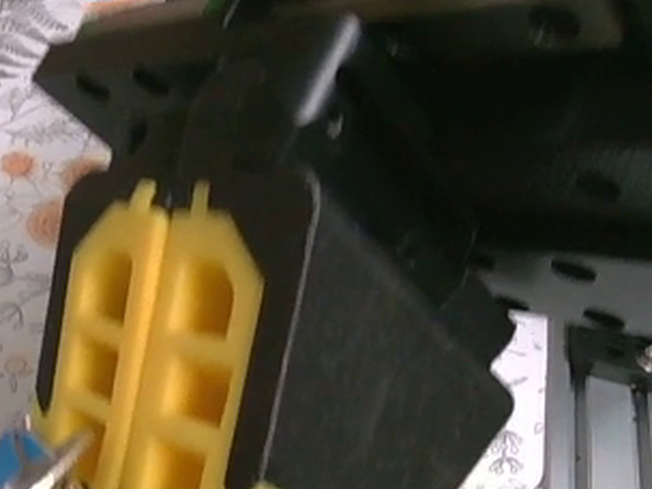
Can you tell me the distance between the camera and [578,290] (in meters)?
0.130

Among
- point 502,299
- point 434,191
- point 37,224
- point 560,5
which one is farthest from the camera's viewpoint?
point 37,224

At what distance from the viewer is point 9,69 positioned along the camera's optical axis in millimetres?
524

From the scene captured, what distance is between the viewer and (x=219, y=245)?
0.339ft

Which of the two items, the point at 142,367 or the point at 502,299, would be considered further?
the point at 502,299

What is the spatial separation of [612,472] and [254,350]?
330 mm

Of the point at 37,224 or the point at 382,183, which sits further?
the point at 37,224

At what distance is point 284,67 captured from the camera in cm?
10.5

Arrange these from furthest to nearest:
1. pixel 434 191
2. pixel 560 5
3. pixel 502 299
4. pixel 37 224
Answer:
1. pixel 37 224
2. pixel 502 299
3. pixel 434 191
4. pixel 560 5

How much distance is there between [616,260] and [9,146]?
16.46 inches

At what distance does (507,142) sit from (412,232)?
1.7 cm

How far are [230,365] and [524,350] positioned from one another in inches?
13.70

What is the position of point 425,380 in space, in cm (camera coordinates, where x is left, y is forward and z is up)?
(-1.3, 11.3, -1.8)

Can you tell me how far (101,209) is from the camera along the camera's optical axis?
12.0cm

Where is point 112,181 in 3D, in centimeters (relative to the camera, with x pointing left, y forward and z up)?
(3.1, 12.2, 0.9)

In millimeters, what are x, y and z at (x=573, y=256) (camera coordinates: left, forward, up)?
(-34, 121, -2)

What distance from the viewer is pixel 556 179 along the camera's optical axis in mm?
114

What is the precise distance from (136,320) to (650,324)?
77mm

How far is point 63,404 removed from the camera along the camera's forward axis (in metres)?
0.117

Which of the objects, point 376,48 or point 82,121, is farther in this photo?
point 82,121

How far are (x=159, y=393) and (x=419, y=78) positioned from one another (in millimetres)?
54

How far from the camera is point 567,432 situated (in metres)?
0.395

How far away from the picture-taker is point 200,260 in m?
0.105
